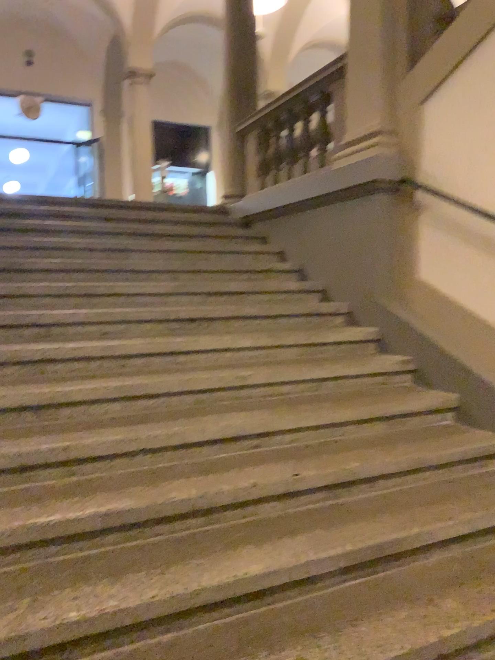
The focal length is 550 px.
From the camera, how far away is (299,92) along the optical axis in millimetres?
4777

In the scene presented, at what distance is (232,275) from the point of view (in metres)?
4.05

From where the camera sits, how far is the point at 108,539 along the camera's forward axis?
1.91 metres

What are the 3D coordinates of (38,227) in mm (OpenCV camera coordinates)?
(-1644, -758, 4344)

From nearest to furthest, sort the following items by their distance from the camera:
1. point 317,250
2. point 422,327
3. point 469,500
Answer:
point 469,500, point 422,327, point 317,250

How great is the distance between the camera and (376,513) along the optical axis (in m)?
2.17

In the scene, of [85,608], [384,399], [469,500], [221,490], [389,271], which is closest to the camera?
[85,608]

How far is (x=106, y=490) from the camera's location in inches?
80.4

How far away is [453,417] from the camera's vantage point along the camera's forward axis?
9.62 feet

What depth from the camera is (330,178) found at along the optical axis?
12.3 feet

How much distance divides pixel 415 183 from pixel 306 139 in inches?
62.9

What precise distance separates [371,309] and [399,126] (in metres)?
1.17

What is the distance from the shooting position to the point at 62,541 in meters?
1.86

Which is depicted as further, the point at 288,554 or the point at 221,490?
the point at 221,490

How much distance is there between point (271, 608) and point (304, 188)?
3020 mm

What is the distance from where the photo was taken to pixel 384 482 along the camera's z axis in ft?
8.03

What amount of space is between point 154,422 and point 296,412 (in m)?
0.70

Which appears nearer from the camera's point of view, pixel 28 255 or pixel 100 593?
pixel 100 593

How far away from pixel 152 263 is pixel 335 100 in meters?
1.85

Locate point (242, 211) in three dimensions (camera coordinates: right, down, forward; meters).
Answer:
(-0.04, -1.00, 4.95)

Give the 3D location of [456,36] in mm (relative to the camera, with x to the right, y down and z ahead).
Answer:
(1161, -1585, 3037)

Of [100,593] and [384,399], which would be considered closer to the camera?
[100,593]

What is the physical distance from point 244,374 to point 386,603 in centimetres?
138
